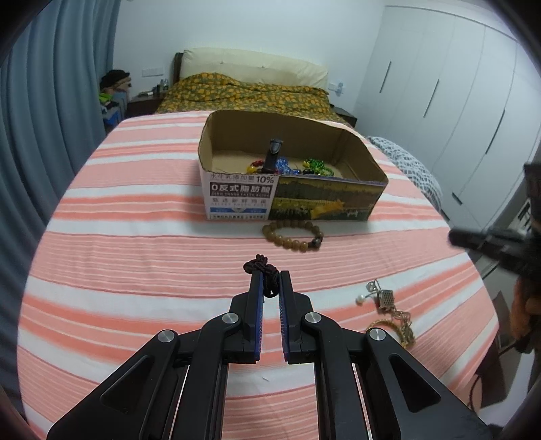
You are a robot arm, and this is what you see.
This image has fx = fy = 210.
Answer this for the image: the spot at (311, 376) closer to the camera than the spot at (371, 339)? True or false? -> false
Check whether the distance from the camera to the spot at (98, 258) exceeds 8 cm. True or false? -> true
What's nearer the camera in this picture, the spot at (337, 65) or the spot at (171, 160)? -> When the spot at (337, 65) and the spot at (171, 160) are compared by distance to the camera, the closer is the spot at (171, 160).
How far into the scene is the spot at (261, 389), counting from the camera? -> The depth of the spot at (261, 389) is 15.0 cm.
